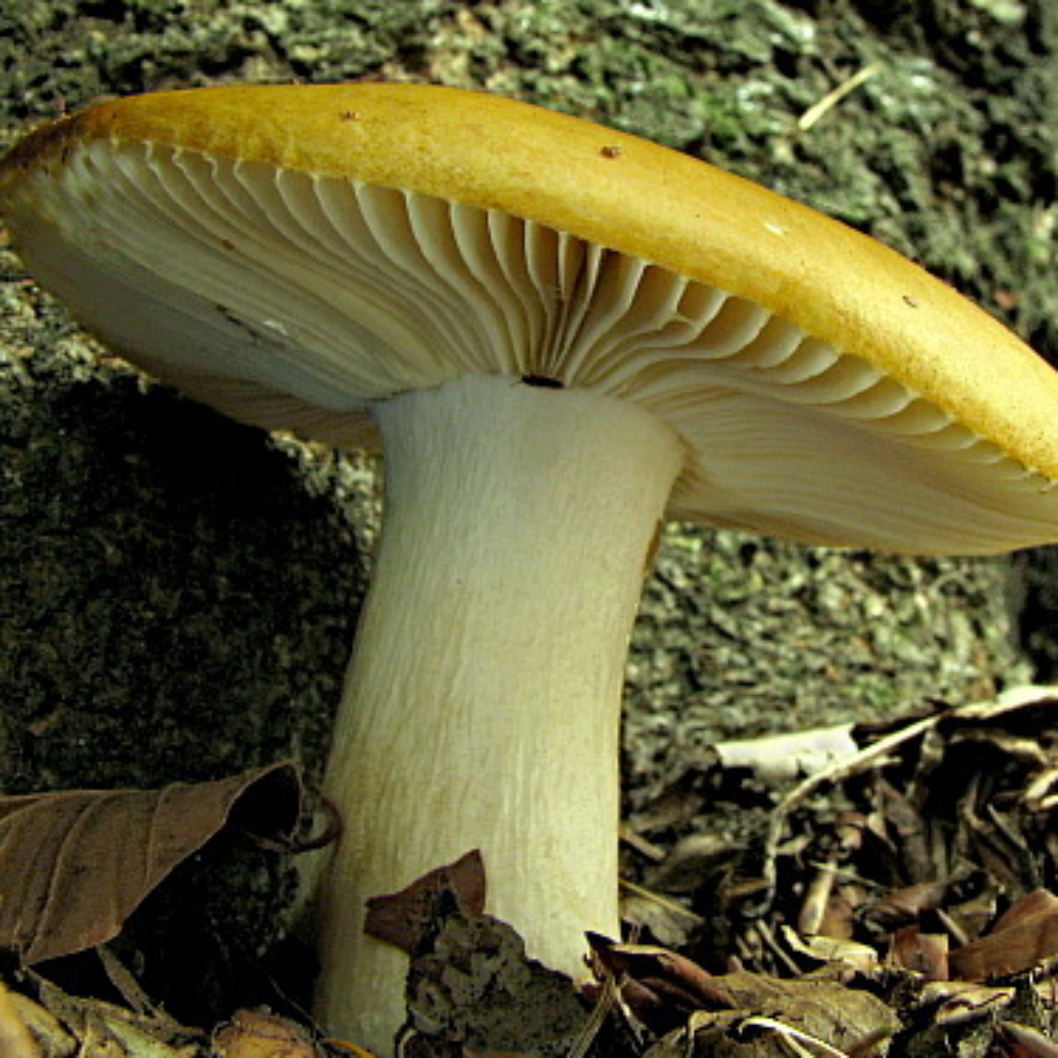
Judging from the image, the white mushroom stem at 489,670 is about 2.4in long.
The span of the white mushroom stem at 489,670 from edge to edge is 1.0in.
The straight-line distance between the white mushroom stem at 489,670 and the brown fallen leaf at 102,850 is 1.5in.
